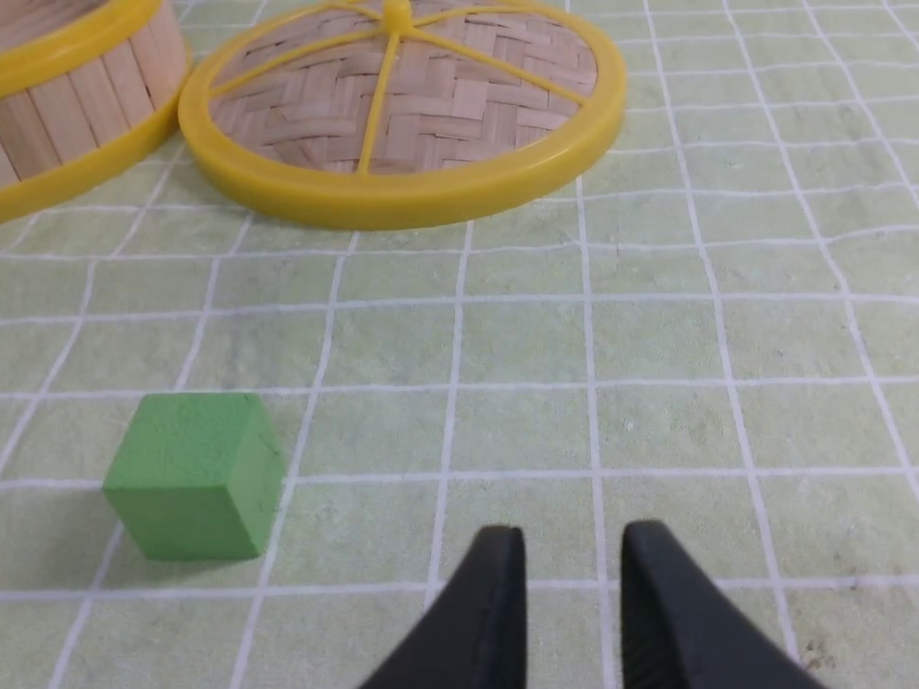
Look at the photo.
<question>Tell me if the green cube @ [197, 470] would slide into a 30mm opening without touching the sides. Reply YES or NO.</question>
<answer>NO</answer>
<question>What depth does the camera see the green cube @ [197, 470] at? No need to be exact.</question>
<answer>It's about 0.24m away.</answer>
